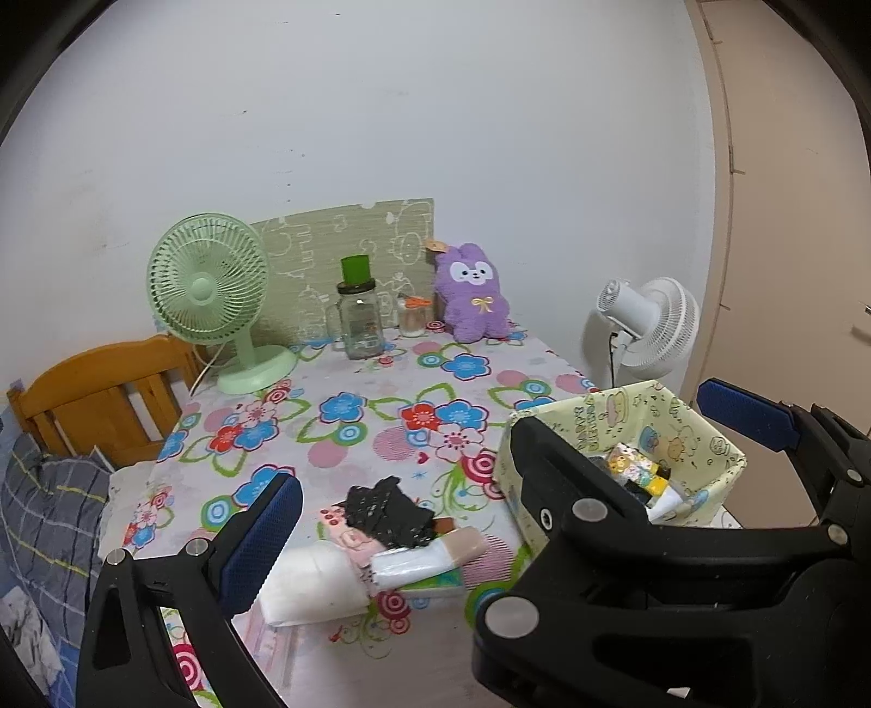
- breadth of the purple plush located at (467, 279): 0.117 m.
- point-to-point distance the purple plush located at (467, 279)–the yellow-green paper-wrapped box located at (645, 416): 0.435 m.
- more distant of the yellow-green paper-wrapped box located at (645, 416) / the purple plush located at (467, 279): The purple plush.
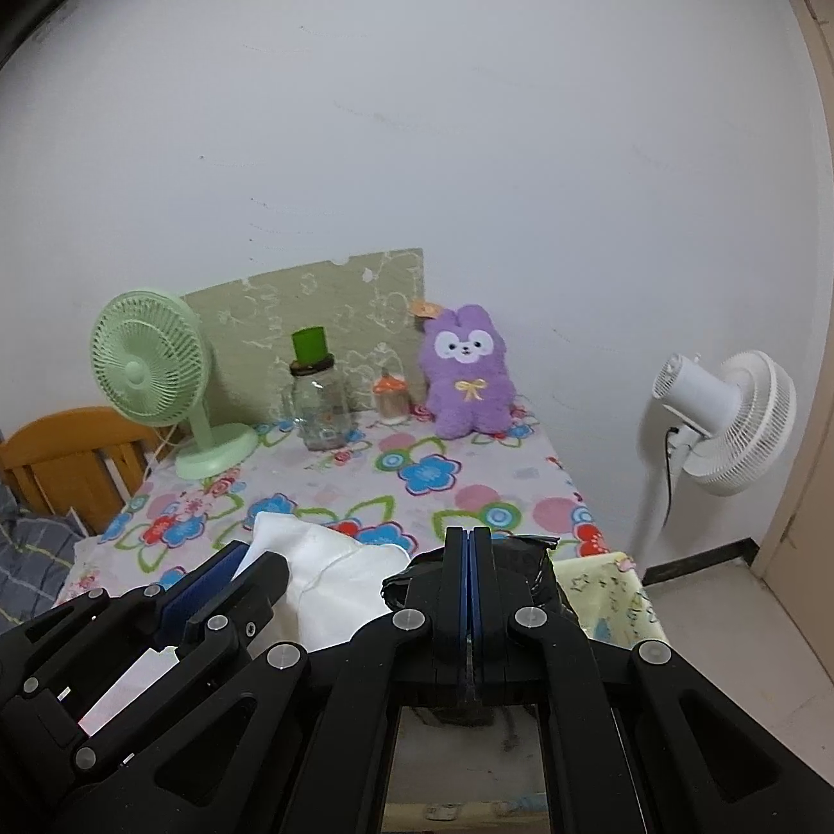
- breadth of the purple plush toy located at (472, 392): 0.124 m.
